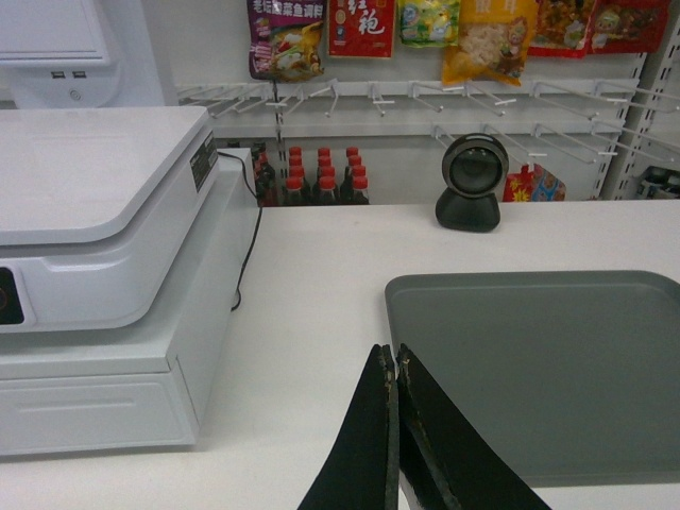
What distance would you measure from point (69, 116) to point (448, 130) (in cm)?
86.6

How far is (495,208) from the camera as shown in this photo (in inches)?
25.36

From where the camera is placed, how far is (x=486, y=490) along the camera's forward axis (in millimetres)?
63

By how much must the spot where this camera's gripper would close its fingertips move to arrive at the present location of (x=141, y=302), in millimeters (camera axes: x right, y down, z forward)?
(-144, 2, 178)

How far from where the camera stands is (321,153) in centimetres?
105.1

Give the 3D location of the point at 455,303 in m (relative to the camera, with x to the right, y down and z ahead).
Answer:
(0.118, 0.044, 0.496)

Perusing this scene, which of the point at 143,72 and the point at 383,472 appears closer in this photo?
the point at 383,472

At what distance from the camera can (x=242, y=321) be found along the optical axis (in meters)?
0.473

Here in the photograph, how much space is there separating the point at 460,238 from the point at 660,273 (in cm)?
25.4

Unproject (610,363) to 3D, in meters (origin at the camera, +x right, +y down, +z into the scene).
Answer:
(0.251, 0.097, 0.420)

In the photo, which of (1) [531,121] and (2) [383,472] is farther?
(1) [531,121]

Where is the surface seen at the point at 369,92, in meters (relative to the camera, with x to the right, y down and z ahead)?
(0.042, -0.412, 1.035)

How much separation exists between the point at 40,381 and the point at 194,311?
0.107 m

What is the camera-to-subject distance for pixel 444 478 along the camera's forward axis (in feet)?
0.218

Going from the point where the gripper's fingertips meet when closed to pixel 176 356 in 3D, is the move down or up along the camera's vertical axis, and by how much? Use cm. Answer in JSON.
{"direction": "down", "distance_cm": 4.1}

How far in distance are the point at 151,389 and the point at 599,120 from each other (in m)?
1.217

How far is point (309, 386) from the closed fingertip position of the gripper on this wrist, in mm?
313

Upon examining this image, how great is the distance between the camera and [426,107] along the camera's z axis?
1074 mm

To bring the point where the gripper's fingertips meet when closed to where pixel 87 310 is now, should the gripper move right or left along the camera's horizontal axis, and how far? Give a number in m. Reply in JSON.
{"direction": "left", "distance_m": 0.170}

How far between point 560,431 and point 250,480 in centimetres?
25.0

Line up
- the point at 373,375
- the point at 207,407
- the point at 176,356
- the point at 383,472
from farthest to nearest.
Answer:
1. the point at 207,407
2. the point at 176,356
3. the point at 373,375
4. the point at 383,472

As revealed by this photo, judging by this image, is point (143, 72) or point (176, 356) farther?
point (143, 72)

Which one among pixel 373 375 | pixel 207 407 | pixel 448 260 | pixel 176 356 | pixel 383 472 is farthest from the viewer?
pixel 448 260

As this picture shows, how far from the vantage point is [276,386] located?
39.5cm

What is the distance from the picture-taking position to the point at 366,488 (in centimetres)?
6.3

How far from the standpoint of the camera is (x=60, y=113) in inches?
18.58

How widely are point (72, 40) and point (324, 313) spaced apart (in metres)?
0.409
